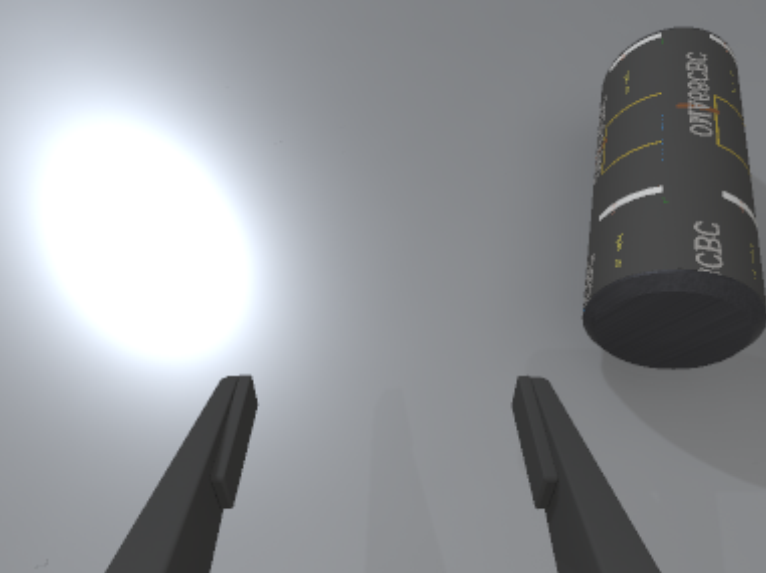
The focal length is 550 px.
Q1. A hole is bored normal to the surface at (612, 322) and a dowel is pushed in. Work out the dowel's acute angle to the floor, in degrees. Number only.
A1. 0

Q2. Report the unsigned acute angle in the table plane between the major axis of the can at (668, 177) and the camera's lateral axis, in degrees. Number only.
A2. 75

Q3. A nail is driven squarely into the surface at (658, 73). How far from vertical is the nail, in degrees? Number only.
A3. 29

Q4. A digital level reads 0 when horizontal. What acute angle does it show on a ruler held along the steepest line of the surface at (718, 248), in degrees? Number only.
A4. 6

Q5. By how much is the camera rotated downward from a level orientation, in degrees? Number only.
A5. 55

